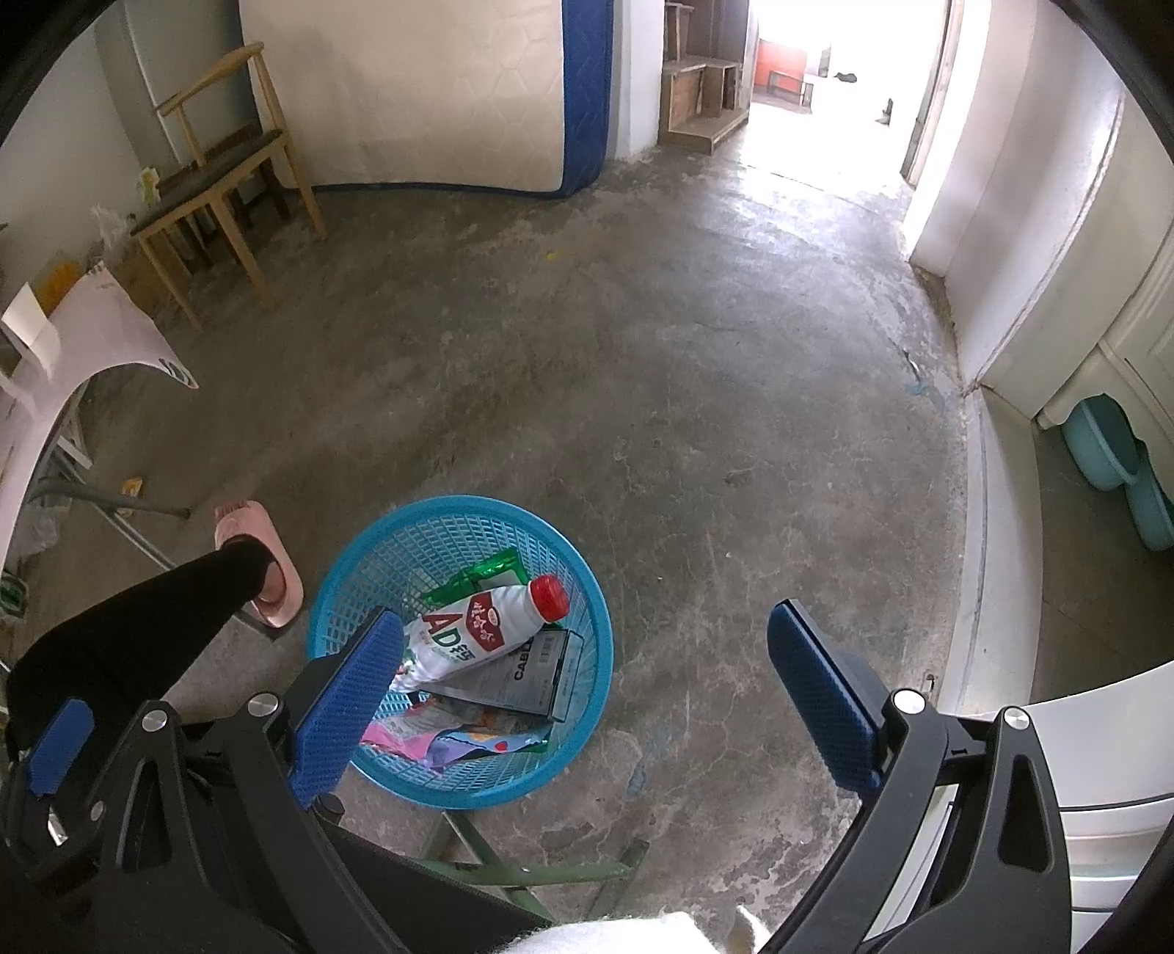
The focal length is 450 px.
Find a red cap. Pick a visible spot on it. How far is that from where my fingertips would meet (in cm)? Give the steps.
Where the fingertips would meet: at (584, 610), depth ≈ 12.9 cm
Red cap: at (548, 594), depth ≈ 35.3 cm
Forward = object depth - fingertip depth = 35.3 - 12.9 = 22.4 cm
Right of the fingertips ≈ -2.6 cm
Down from the fingertips ≈ 5.1 cm
Total distance = √(forward² + right² + down²) = √(22.4² + (-2.6)² + 5.1²) = 23.1 cm
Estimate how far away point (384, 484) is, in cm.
62.3
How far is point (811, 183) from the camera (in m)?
1.092
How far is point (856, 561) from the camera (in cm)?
53.2
